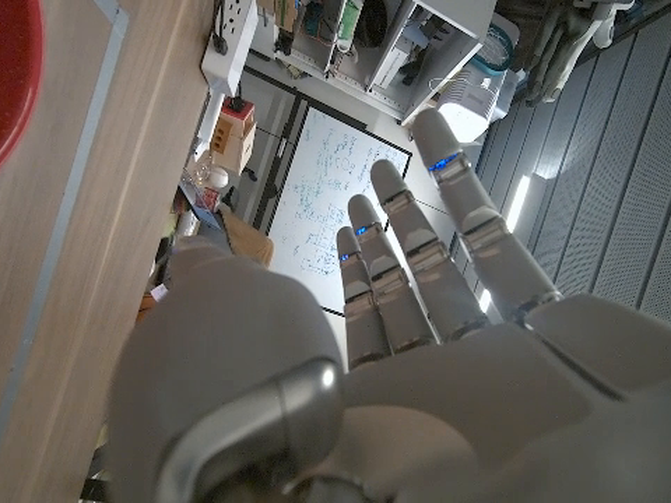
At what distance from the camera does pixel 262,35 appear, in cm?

around 204.2 centimeters

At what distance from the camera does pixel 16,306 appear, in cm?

around 30.1 centimeters

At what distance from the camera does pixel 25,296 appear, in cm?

around 30.8 centimeters

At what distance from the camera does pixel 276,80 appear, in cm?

around 220.5 centimeters

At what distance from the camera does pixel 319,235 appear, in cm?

around 219.5 centimeters

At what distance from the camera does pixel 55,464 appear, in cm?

around 45.9 centimeters

